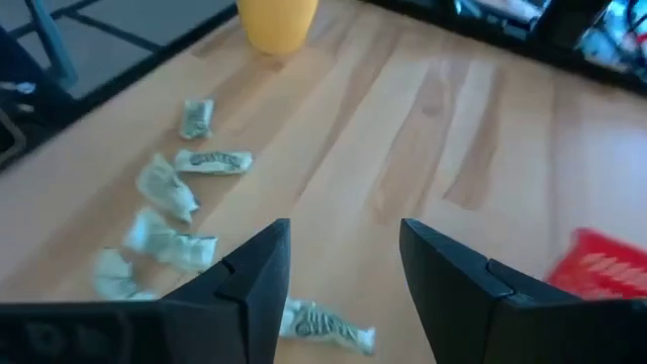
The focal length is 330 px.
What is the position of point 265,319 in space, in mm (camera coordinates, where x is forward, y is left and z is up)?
(73, 12, -31)

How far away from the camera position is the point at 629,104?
14.83 inches

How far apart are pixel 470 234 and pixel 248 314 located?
0.217 m

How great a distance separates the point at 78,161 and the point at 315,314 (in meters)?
0.200

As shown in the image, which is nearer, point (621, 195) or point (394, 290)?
point (394, 290)

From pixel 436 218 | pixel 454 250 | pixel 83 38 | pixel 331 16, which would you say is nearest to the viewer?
pixel 454 250

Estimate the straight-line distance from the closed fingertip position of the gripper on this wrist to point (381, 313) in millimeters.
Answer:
109

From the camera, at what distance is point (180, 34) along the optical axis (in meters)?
0.345

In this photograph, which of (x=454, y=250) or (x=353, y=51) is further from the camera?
(x=353, y=51)

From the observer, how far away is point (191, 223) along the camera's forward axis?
0.708 feet

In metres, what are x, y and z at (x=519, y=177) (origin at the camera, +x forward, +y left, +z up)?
(0.282, -0.170, 0.003)

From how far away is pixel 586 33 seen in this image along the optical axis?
15.50 inches

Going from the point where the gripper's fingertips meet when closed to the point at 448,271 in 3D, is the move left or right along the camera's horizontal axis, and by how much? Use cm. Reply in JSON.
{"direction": "right", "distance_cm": 1.9}

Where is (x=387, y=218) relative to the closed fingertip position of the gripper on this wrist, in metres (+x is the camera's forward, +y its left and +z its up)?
(0.129, -0.037, -0.009)

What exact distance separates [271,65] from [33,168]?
8.39 inches

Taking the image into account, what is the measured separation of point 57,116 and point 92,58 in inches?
3.17

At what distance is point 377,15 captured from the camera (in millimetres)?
430

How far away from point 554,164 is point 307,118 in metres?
0.229

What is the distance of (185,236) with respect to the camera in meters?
0.202

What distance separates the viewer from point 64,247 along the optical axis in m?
0.196

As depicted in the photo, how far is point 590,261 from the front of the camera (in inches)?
7.56

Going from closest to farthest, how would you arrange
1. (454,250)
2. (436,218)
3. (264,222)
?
1. (454,250)
2. (264,222)
3. (436,218)

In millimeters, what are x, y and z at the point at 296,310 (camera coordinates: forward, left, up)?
(183, 14, -72)

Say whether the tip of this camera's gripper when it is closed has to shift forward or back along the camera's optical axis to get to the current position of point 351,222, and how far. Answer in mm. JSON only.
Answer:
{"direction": "forward", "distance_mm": 123}

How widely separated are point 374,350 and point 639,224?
0.251m

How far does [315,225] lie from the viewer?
228 mm

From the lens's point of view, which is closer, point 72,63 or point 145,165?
point 145,165
